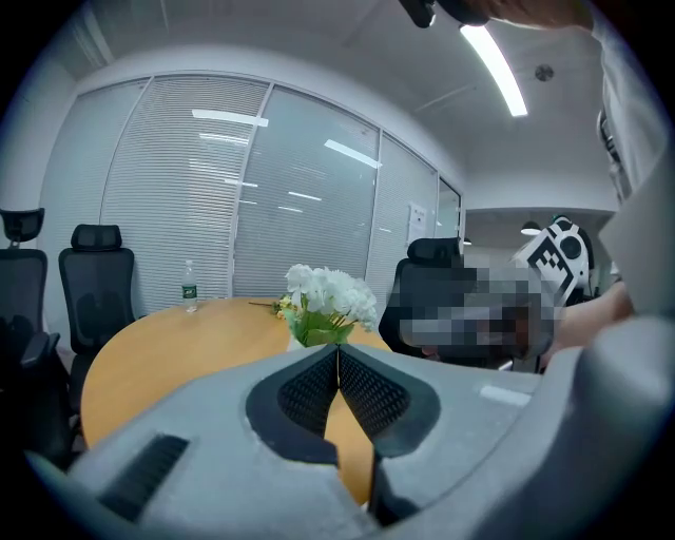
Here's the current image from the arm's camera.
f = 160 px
Pixel x=464, y=215 is at a depth of 7.9 feet.
Of pixel x=363, y=217 and pixel x=302, y=150, the one with the larger depth is pixel x=363, y=217.
Pixel x=249, y=137 sits 2.7 feet from the camera.
The depth of pixel x=419, y=206 is 5.6 feet.
The estimated depth of pixel x=349, y=227 from the camera is 4.3 feet.
Pixel x=249, y=137 and pixel x=419, y=206 sit about 5.9 feet from each other.
